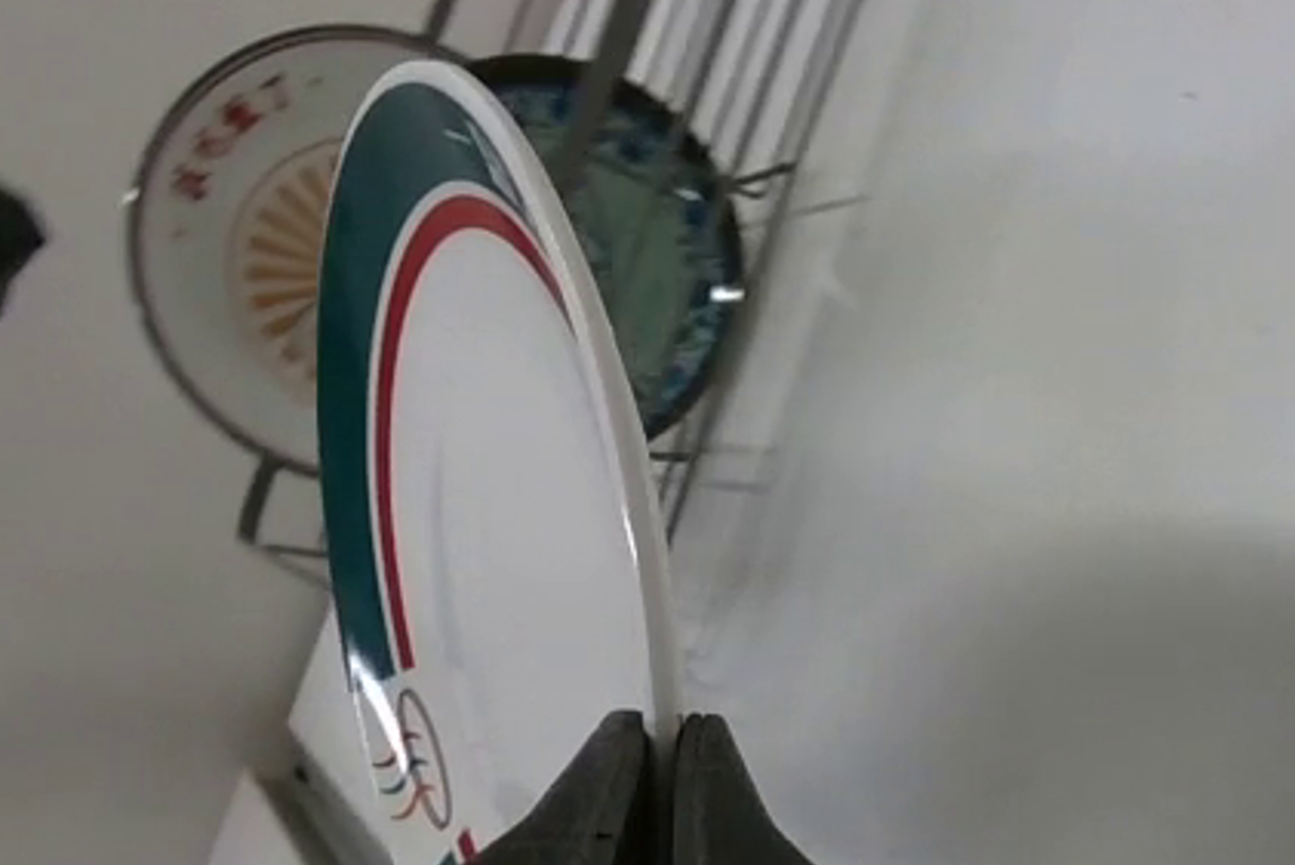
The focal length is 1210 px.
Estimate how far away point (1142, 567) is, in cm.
27.7
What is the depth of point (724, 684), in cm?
39.9
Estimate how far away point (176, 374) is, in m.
0.503
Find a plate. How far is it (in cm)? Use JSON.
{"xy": [232, 192], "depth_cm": 51.9}
